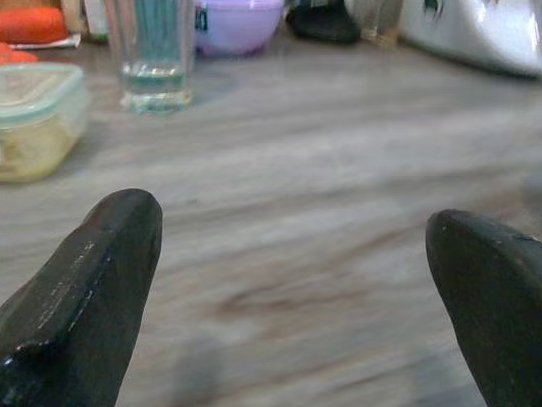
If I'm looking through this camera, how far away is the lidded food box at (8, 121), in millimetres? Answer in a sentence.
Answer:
The range from the camera to the lidded food box at (8, 121) is 205 mm.
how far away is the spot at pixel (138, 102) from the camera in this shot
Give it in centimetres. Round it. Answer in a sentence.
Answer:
The distance from the camera to the spot at pixel (138, 102) is 32 cm.
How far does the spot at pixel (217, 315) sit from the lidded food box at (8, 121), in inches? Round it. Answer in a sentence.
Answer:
Measured point to point, the lidded food box at (8, 121) and the spot at pixel (217, 315) are 6 in apart.
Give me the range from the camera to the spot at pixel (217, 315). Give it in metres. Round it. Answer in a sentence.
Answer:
From where the picture was taken, the spot at pixel (217, 315) is about 0.15 m away.
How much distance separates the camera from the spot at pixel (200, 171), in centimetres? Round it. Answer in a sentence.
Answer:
In this image, the depth of the spot at pixel (200, 171) is roughly 24 cm.
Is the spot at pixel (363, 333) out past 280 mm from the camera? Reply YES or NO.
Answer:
NO
